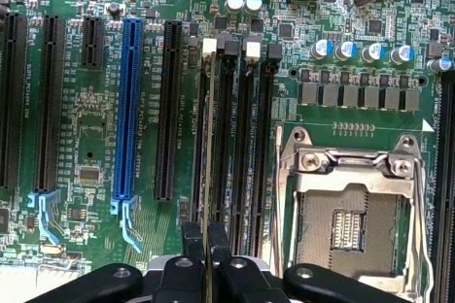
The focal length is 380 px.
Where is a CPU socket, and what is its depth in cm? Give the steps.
Location: (347, 218)
Opposite edges: (277, 211), (424, 220)
Apparent size = √((424 - 277)² + (220 - 211)²) = 147 px
Actual size ≈ 7.4 cm
Distance from the camera = focal length · actual size / apparent size = 380 · 7.4 / 147 = 19.1 cm
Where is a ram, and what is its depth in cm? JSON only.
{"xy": [204, 142], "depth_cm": 19.5}
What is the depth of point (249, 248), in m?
0.19
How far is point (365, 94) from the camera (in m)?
0.19
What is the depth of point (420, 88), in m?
0.20
